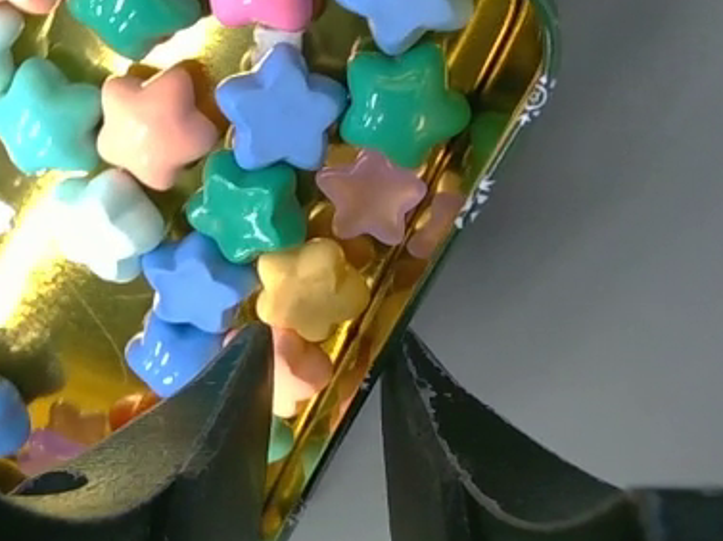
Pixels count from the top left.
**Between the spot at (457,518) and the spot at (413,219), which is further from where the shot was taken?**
Farther: the spot at (413,219)

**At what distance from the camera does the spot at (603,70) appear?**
Looks like 144 mm.

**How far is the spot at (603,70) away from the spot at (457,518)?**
107 mm

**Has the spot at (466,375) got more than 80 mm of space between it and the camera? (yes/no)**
yes

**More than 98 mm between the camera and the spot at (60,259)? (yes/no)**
yes

